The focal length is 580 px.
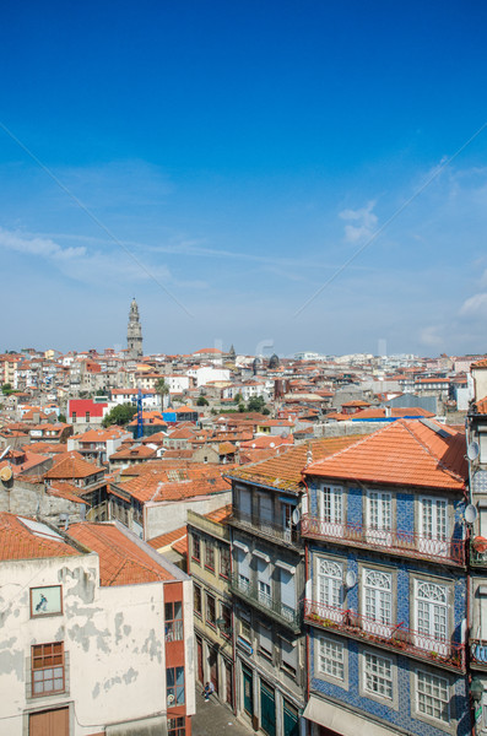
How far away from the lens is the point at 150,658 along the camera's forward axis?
13.8 metres

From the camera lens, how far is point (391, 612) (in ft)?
44.3

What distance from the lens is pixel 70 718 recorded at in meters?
13.0

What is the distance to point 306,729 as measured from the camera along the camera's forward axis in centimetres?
1576

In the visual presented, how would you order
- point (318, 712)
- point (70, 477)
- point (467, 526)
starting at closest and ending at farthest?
point (467, 526) < point (318, 712) < point (70, 477)

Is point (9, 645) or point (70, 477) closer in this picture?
point (9, 645)

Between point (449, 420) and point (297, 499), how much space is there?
83.3ft

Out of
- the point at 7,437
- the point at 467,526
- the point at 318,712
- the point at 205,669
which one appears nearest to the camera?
the point at 467,526

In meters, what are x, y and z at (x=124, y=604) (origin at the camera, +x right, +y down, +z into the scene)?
(-2.82, 5.60, 13.66)

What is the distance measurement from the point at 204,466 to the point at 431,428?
70.8ft

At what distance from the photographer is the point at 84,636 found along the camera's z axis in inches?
521

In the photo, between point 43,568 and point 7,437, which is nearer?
point 43,568

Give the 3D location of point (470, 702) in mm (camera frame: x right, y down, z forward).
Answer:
(4778, 7038, 12117)

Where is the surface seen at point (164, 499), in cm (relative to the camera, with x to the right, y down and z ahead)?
(-371, 623, 2719)

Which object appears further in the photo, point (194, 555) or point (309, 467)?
point (194, 555)

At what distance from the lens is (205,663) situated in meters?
21.8

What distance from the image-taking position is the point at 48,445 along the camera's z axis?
68625 mm

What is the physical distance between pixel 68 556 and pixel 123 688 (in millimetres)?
3451

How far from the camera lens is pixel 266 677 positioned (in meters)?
17.6

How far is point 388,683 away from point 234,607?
22.7ft

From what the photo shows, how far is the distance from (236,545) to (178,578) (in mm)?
4975

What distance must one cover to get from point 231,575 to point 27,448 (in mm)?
52904

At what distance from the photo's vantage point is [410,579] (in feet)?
43.1
